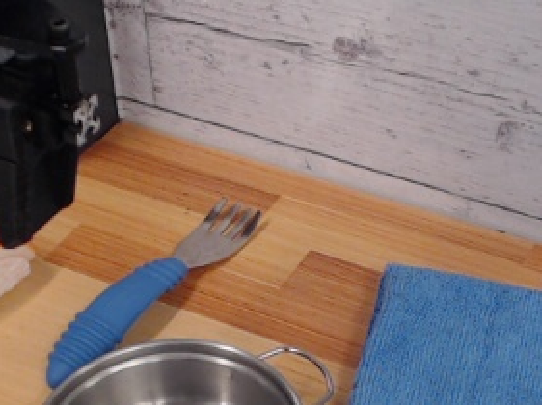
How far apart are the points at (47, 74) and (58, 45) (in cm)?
1.7
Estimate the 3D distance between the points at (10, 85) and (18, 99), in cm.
0.6
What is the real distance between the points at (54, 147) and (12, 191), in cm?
2.4
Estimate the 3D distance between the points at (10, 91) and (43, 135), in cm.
1.5
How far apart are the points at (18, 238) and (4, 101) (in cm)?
4.4
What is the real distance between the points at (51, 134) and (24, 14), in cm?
3.0
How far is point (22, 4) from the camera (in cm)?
29.4
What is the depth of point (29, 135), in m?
0.30
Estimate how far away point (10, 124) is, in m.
0.29
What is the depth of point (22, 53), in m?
0.30
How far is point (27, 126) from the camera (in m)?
0.30
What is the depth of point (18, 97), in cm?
29.1
